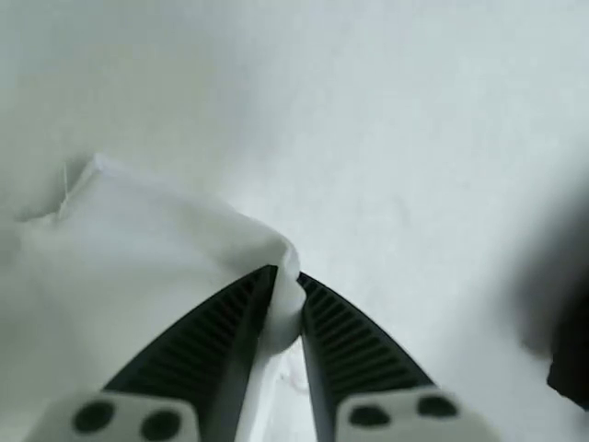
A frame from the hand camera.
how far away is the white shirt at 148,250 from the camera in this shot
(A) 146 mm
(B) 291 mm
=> A
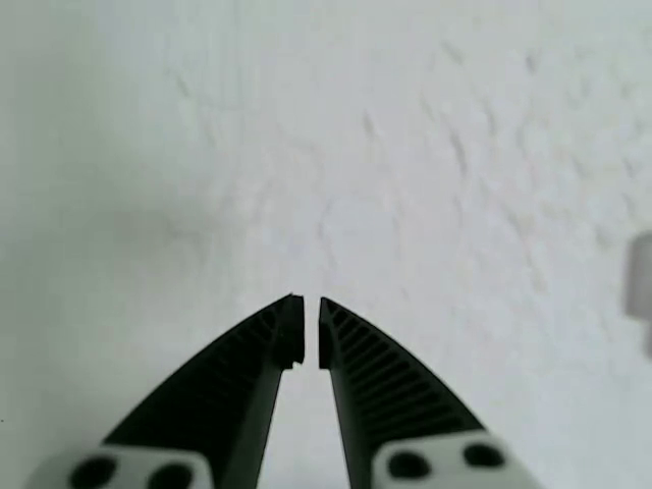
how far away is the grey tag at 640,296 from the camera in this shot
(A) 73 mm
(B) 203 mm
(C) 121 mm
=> B
